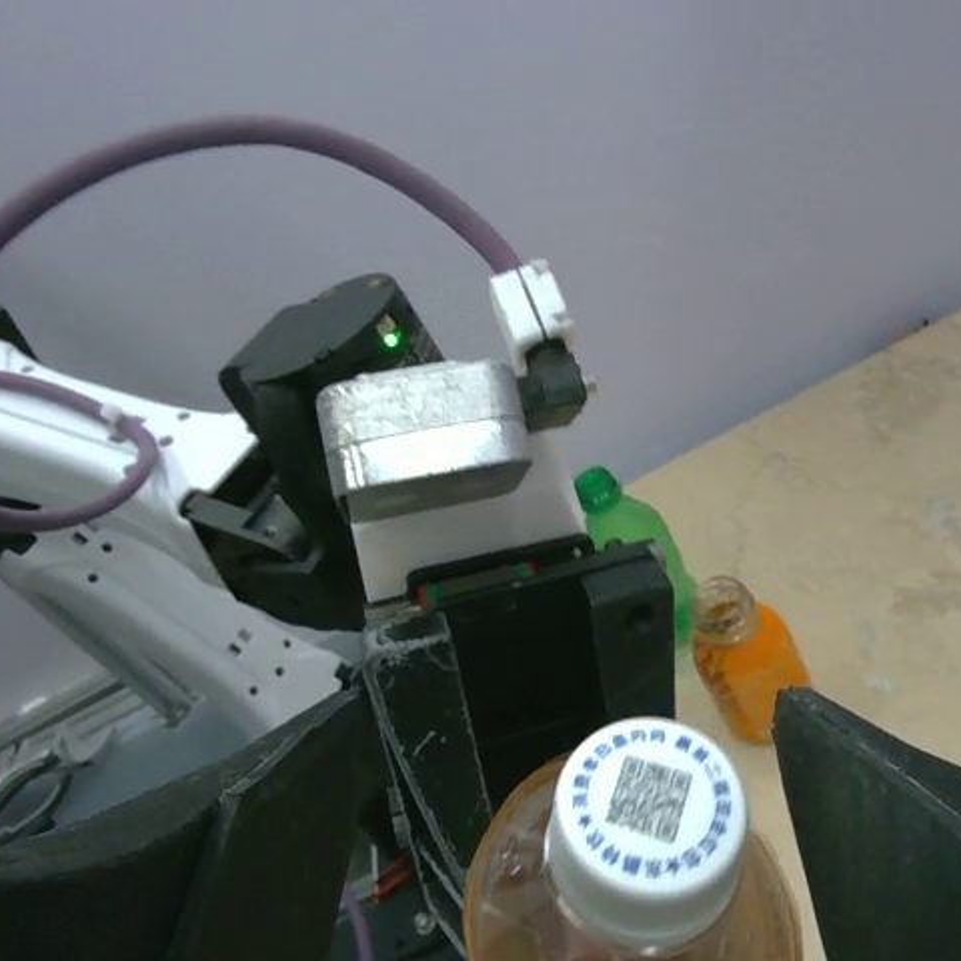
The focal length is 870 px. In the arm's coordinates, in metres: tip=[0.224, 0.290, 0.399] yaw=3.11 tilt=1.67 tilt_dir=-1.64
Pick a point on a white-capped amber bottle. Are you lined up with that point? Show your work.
White-capped amber bottle: pixel (625, 871)
Going straight down, the gripper lands: below the picture
Error right in the picture ≈ 0.007 m
Error up in the picture ≈ -0.031 m, after correcting for the viewing angle (in raw pixels, the point is above the landing spot)
Picture right, in the arm's axes = (cos(yaw), sin(yaw)) = (cos(3.11), sin(3.11)) = (-1.000, 0.032)
Picture up, in the arm's axes = (-sin(yaw), cos(yaw)) = (-0.032, -1.000)
Move = error right × picture right + error up × picture up = 0.007 × (-1.000, 0.032) + (-0.031) × (-0.032, -1.000) = (-0.006, 0.031) m
Goal = tip + move = (0.224, 0.290) + (-0.006, 0.031) = (0.218, 0.321) m
Distance to move = √((-0.006)² + 0.031²) = 0.032 m
Lined up (within 0.02 m)? 0.032 ≥ 0.02, so no
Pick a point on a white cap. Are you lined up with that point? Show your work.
White cap: pixel (649, 801)
Going straight down, the gripper lands: below the picture
Error right in the picture ≈ 0.012 m
Error up in the picture ≈ -0.020 m, after correcting for the viewing angle (in raw pixels, the point is above the landing spot)
Picture right, in the arm's axes = (cos(yaw), sin(yaw)) = (cos(3.11), sin(3.11)) = (-1.000, 0.032)
Picture up, in the arm's axes = (-sin(yaw), cos(yaw)) = (-0.032, -1.000)
Move = error right × picture right + error up × picture up = 0.012 × (-1.000, 0.032) + (-0.020) × (-0.032, -1.000) = (-0.011, 0.020) m
Goal = tip + move = (0.224, 0.290) + (-0.011, 0.020) = (0.213, 0.310) m
Distance to move = √((-0.011)² + 0.020²) = 0.023 m
Lined up (within 0.02 m)? 0.023 ≥ 0.02, so no
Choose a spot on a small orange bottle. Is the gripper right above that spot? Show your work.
Small orange bottle: pixel (749, 665)
Going straight down, the gripper lands: below the picture
Error right in the picture ≈ -0.014 m
Error up in the picture ≈ 0.260 m
Picture right, in the arm's axes = (cos(yaw), sin(yaw)) = (cos(3.11), sin(3.11)) = (-1.000, 0.032)
Picture up, in the arm's axes = (-sin(yaw), cos(yaw)) = (-0.032, -1.000)
Move = error right × picture right + error up × picture up = -0.014 × (-1.000, 0.032) + 0.260 × (-0.032, -1.000) = (0.006, -0.260) m
Goal = tip + move = (0.224, 0.290) + (0.006, -0.260) = (0.230, 0.030) m
Distance to move = √(0.006² + (-0.260)²) = 0.260 m
Lined up (within 0.02 m)? 0.260 ≥ 0.02, so no
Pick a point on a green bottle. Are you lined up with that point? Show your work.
Green bottle: pixel (615, 509)
Going straight down, the gripper lands: below the picture
Error right in the picture ≈ -0.071 m
Error up in the picture ≈ 0.372 m
Picture right, in the arm's axes = (cos(yaw), sin(yaw)) = (cos(3.11), sin(3.11)) = (-1.000, 0.032)
Picture up, in the arm's axes = (-sin(yaw), cos(yaw)) = (-0.032, -1.000)
Move = error right × picture right + error up × picture up = -0.071 × (-1.000, 0.032) + 0.372 × (-0.032, -1.000) = (0.059, -0.374) m
Goal = tip + move = (0.224, 0.290) + (0.059, -0.374) = (0.283, -0.084) m
Distance to move = √(0.059² + (-0.374)²) = 0.379 m
Lined up (within 0.02 m)? 0.379 ≥ 0.02, so no
